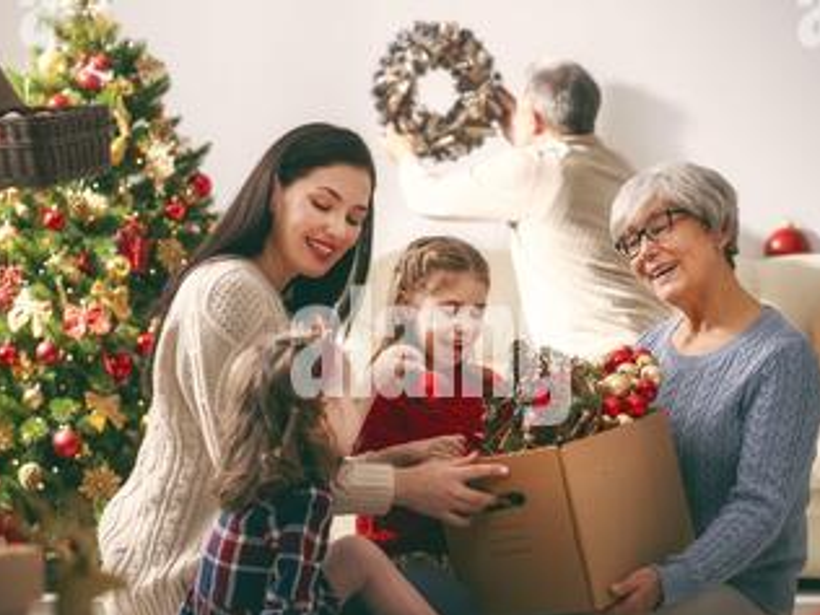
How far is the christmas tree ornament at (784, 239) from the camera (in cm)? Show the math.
Endpoints: (762, 247), (810, 242)
True span ≈ 12.0 cm
Span in the image = √((810 − 762)² + (247 − 242)²) = 48 px
Focal length ≈ 1810 px
Depth = focal length × true span ÷ span in the image = 1810 × 12.0 ÷ 48 = 452.5 cm
